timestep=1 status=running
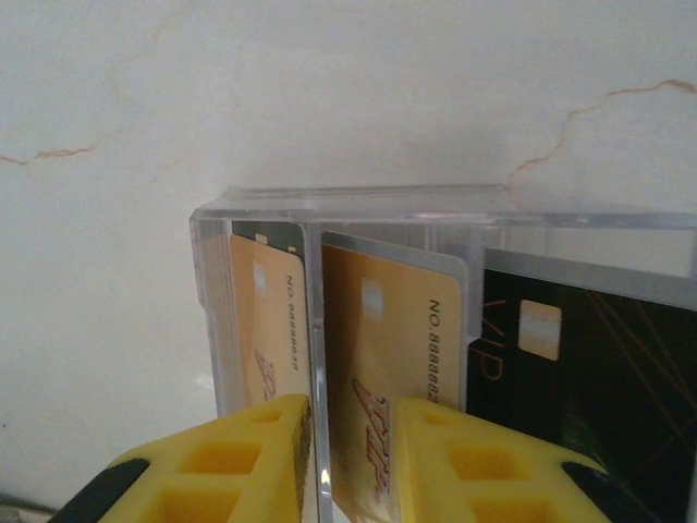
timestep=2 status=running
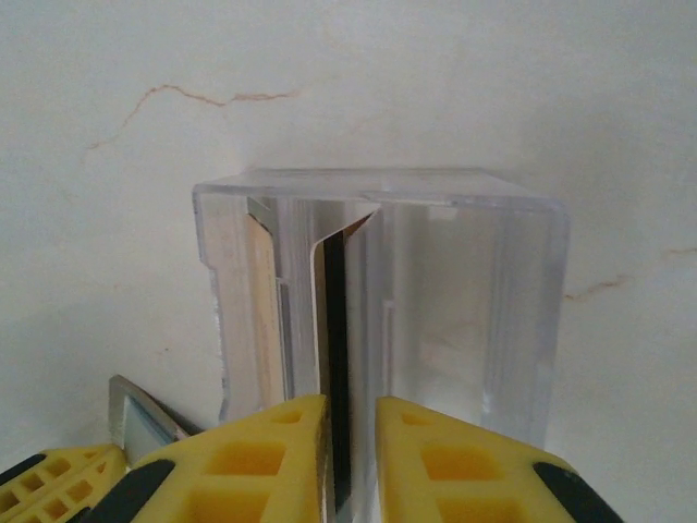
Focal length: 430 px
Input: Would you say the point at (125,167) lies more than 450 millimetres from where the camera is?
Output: no
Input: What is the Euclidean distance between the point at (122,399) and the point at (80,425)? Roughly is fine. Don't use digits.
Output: sixty-two millimetres
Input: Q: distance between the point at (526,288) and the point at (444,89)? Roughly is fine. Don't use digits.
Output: sixty-seven millimetres
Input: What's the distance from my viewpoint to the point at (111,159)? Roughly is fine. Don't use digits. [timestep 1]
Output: one hundred fifty-six millimetres
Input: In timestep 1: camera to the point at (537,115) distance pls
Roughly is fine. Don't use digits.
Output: one hundred twenty-one millimetres
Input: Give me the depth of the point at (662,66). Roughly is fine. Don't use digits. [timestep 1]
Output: one hundred twelve millimetres
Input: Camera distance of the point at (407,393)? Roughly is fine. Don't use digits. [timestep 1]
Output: ninety-four millimetres
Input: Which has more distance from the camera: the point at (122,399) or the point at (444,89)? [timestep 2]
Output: the point at (122,399)
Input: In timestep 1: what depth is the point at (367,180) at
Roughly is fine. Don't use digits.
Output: one hundred thirty-six millimetres
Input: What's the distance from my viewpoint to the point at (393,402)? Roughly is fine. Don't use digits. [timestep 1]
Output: ninety-seven millimetres
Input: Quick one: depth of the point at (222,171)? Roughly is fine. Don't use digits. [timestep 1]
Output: one hundred forty-seven millimetres
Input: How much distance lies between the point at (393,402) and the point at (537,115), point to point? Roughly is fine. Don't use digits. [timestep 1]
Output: eighty-nine millimetres
